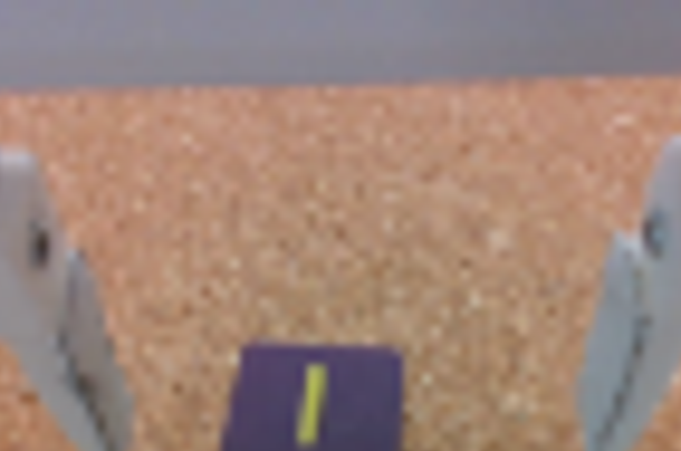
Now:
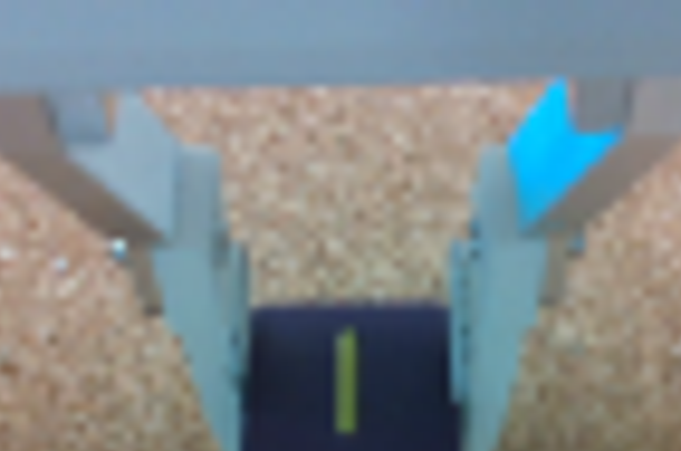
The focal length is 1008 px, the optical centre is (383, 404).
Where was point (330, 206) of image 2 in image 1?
[320, 276]
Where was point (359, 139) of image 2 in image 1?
[350, 220]
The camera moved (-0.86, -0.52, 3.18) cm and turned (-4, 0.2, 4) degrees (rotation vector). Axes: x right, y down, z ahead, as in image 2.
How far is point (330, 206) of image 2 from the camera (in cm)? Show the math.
In image 1: (320, 276)
Lens distortion: small
Without the rotation = (320, 276) rotated by (4, -0.2, -4) degrees = (304, 209)
Shift in x = 304 - 330 = -26 px
Pixels from centre = 304 - 383 = -79 px
Depth = (focal length * move right - pixels from centre * move ahead) / shift = (1008 * (-0.86) - (-79) * 3.18) / (-26) = (-866.88 - (-251.22)) / (-26) = -615.66 / (-26) = 23.7 cm
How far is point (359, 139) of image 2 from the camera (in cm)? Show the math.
In image 1: (350, 220)
Lens distortion: small
Without the rotation = (350, 220) rotated by (4, -0.2, -4) degrees = (331, 149)
Shift in x = 331 - 359 = -28 px
Pixels from centre = 331 - 383 = -52 px
Depth = (focal length * move right - pixels from centre * move ahead) / shift = (1008 * (-0.86) - (-52) * 3.18) / (-28) = (-866.88 - (-165.36)) / (-28) = -701.52 / (-28) = 25.1 cm
